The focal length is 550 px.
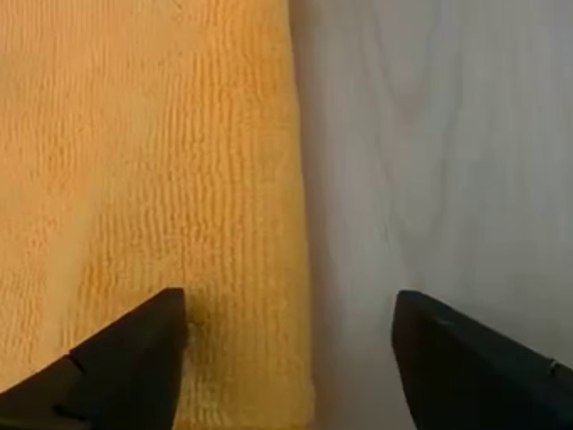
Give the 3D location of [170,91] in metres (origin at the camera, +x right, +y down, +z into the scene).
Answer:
(-0.028, -0.030, 0.131)

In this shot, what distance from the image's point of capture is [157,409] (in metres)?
0.082

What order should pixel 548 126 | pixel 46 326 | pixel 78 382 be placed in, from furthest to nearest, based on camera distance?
pixel 46 326
pixel 548 126
pixel 78 382

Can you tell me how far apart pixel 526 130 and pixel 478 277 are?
0.031 metres

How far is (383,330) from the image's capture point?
11.1cm

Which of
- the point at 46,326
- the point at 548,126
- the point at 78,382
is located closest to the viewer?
the point at 78,382

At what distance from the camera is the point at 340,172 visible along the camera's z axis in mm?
121

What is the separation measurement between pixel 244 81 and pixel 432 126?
0.140 feet

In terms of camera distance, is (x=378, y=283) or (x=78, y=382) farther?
(x=378, y=283)

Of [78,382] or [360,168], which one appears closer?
[78,382]

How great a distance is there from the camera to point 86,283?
5.02 inches

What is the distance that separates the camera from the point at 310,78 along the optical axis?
0.129 meters

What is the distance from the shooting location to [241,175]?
0.394 feet

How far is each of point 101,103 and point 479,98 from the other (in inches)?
3.63

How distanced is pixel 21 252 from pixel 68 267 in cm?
2.0

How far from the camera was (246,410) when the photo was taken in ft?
0.363

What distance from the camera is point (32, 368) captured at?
0.131 metres

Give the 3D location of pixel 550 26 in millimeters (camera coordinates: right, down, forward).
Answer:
(52, -38, 113)

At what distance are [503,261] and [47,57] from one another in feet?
0.427

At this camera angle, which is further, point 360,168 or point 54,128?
point 54,128

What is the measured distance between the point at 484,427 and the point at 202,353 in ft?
0.196

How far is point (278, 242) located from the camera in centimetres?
11.7

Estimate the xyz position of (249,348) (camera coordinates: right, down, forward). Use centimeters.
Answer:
(-0.8, 2.8, 11.3)
